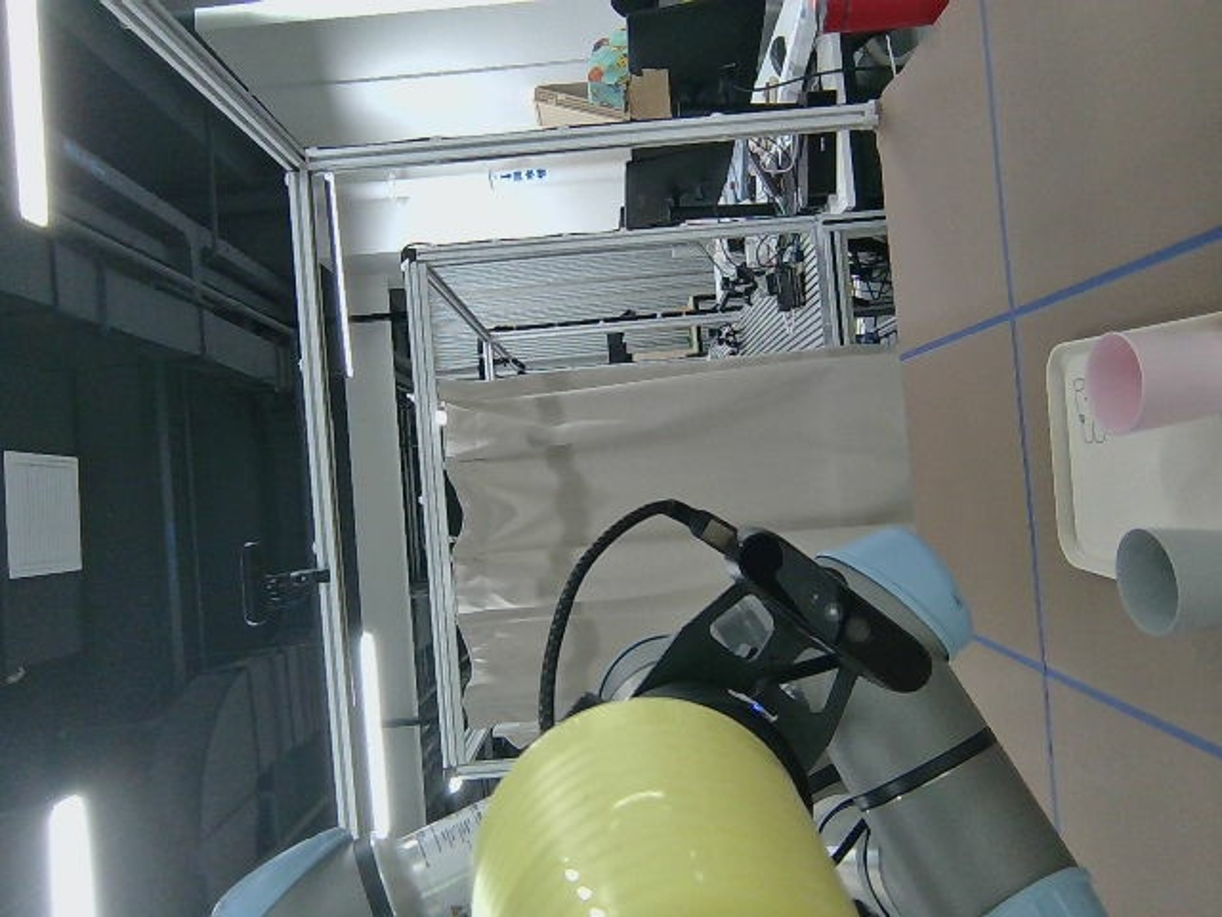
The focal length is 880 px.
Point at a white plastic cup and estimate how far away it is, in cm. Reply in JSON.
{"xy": [1169, 568], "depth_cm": 63.4}
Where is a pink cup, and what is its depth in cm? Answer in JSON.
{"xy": [1148, 377], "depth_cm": 60.8}
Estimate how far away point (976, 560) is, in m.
1.152
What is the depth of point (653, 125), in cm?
137.0
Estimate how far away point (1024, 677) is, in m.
1.037
